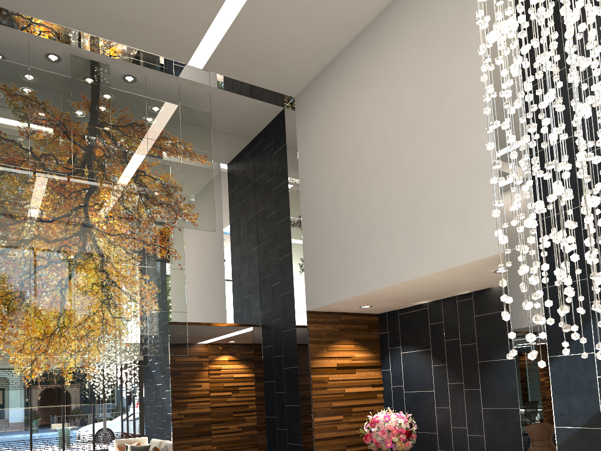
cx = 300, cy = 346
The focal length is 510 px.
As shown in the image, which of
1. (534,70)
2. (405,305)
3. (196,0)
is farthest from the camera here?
(405,305)

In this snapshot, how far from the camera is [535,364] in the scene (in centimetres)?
415

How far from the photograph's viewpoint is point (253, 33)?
19.7 ft

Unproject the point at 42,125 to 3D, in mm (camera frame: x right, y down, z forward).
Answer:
(-3015, -2584, 5916)

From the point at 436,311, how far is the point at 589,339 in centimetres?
302

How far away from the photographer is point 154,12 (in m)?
5.60

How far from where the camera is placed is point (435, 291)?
20.1 ft

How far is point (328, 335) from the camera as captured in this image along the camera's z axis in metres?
7.21

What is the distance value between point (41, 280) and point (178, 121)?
283 cm

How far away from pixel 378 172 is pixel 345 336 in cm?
244

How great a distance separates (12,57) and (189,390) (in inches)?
248

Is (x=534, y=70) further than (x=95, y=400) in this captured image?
No

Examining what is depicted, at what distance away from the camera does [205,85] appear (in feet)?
22.8

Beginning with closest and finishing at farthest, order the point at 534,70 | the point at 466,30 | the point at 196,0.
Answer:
the point at 534,70 < the point at 466,30 < the point at 196,0

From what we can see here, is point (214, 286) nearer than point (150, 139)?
No

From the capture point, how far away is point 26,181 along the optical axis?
577 centimetres

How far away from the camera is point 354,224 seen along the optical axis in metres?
6.18

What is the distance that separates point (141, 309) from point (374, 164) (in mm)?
3314

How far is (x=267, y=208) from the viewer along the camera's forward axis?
8076 millimetres

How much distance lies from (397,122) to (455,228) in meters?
1.54

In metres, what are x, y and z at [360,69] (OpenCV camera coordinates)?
(0.72, -3.34, 6.08)

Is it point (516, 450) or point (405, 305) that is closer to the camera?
point (516, 450)

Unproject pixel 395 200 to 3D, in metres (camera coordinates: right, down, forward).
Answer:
(1.04, -1.61, 5.57)
